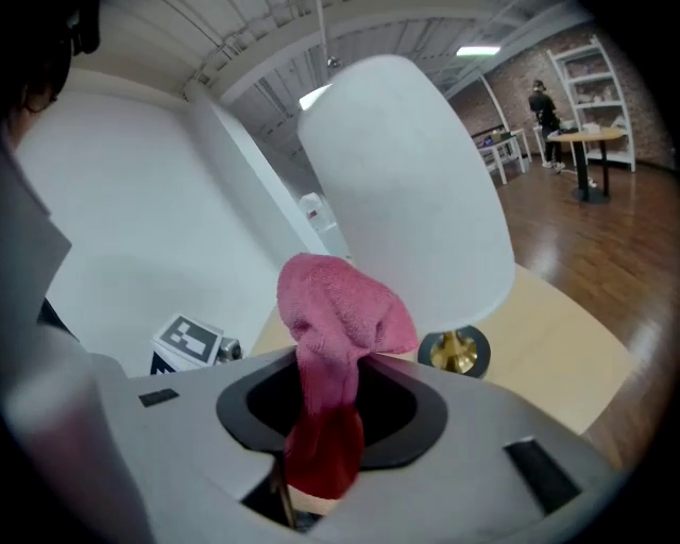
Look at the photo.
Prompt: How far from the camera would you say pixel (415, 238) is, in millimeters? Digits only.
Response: 85

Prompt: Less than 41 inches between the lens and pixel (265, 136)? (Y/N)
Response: N

